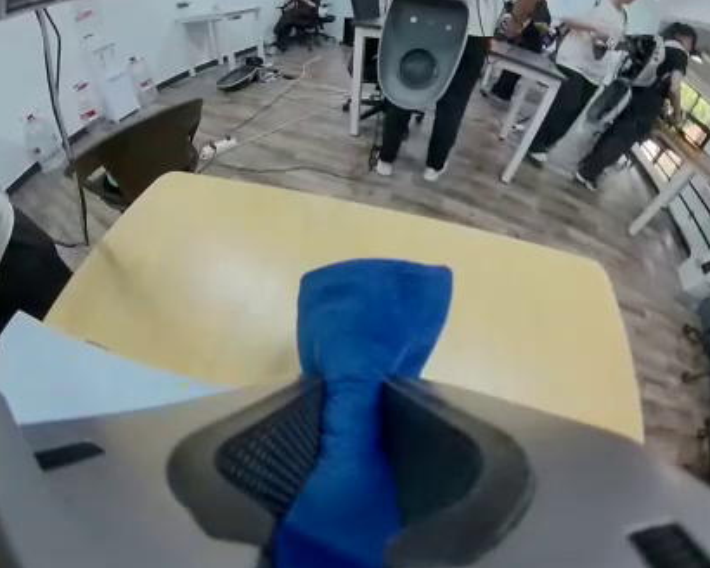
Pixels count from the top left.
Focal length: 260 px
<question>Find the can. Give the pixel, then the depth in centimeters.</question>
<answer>There isn't a can in this view.</answer>
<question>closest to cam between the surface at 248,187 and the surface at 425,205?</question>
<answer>It looks like the surface at 248,187 is nearer.</answer>
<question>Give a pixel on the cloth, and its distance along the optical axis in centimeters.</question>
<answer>367,305, 10.6 centimetres</answer>
